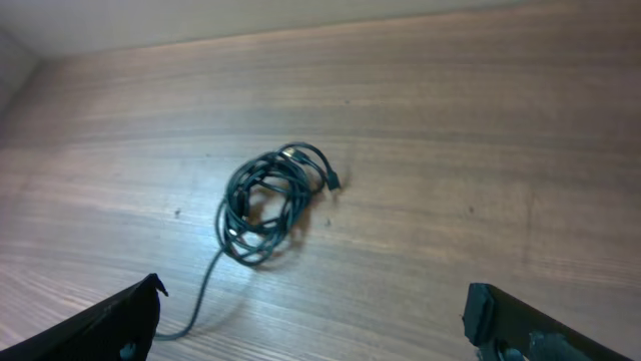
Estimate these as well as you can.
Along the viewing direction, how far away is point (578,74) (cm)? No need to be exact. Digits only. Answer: 39
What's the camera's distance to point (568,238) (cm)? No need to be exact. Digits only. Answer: 32
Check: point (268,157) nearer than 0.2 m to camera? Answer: no
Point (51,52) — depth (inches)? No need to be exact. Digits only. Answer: 33
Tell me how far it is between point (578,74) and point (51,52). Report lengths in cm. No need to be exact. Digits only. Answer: 111
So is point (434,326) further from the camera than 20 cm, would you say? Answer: yes
